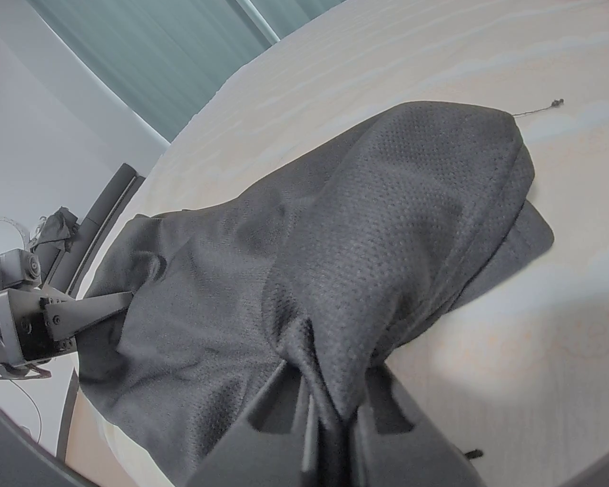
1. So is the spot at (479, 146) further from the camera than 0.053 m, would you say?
yes
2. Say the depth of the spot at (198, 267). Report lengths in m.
about 0.150 m
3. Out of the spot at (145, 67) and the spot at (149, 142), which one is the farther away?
the spot at (149, 142)
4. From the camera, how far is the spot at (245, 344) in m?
about 0.109 m
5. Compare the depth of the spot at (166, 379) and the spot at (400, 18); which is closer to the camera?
the spot at (166, 379)
